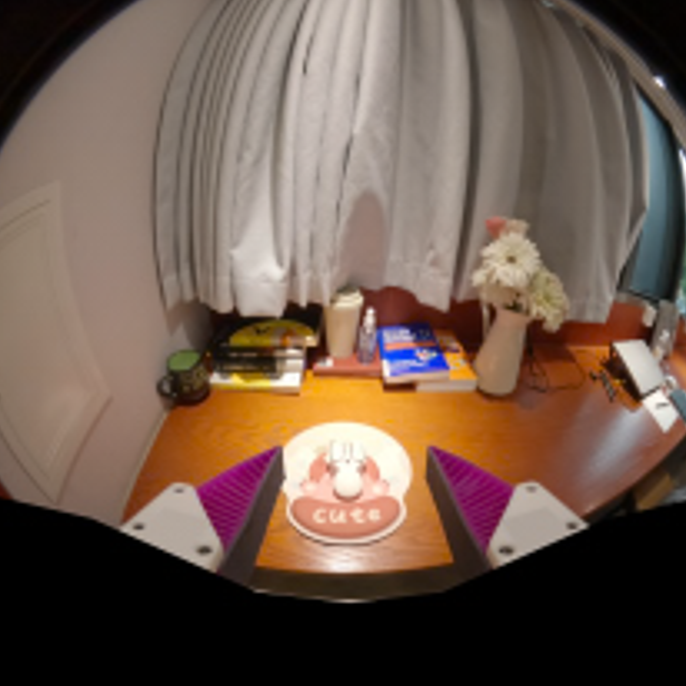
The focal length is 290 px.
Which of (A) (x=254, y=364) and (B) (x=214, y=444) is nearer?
(B) (x=214, y=444)

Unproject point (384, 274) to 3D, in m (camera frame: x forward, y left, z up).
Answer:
(0.687, -0.100, 0.165)

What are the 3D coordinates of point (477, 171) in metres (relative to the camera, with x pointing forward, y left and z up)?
(0.486, -0.282, 0.361)

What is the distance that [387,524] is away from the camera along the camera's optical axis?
366 mm

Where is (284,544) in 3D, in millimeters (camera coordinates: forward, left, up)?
(346, 87, -296)

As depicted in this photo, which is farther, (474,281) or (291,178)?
(474,281)

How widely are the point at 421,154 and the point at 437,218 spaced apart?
172 millimetres

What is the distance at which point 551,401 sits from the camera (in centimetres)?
59.4

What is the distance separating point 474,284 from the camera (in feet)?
1.74

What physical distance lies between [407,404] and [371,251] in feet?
1.11

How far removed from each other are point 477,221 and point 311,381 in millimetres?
516

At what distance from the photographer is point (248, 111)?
1.191 ft

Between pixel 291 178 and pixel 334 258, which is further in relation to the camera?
pixel 334 258

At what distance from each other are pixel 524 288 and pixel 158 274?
0.71 m

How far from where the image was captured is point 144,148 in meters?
0.34

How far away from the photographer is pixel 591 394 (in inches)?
23.54

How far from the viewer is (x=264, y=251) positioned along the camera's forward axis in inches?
19.22

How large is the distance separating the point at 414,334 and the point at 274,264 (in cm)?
41.3

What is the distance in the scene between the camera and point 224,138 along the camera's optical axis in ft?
1.25

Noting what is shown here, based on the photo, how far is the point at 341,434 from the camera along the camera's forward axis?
21.01 inches

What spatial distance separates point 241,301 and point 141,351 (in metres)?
0.23
